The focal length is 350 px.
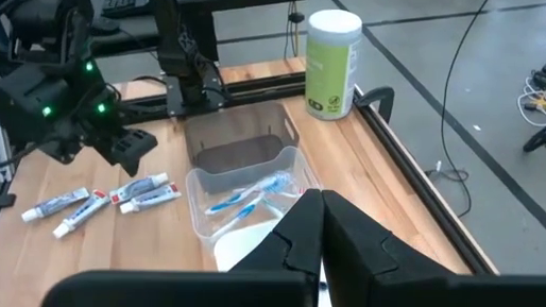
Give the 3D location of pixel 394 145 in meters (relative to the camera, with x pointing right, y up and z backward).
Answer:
(0.227, 0.016, -0.624)

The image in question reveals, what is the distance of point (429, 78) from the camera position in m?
2.05

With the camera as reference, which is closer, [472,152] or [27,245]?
[27,245]

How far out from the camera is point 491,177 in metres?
1.50

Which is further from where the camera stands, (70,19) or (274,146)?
(274,146)

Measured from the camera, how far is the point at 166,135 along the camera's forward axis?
676 mm

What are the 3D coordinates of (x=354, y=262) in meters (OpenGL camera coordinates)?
(0.016, -0.021, -0.066)

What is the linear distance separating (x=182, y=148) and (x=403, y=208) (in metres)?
0.41

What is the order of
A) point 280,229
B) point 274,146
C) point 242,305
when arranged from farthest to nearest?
point 274,146
point 280,229
point 242,305

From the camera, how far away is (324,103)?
25.98 inches

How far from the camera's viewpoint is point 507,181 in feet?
4.89

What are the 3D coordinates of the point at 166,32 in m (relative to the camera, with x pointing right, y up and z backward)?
(-0.187, 0.214, -0.609)

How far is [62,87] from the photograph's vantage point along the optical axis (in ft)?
1.38

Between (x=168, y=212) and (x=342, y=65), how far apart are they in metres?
0.38

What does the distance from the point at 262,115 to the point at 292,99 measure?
93 mm

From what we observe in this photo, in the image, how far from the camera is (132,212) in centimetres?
55.2

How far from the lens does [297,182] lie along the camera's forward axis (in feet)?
1.79

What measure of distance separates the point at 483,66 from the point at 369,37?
2.617 feet

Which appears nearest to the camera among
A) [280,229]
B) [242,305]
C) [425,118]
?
[242,305]

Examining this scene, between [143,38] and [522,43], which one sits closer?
[143,38]

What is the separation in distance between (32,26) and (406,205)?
55.9cm

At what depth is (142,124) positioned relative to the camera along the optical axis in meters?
0.70

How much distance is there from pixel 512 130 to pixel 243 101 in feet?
5.34
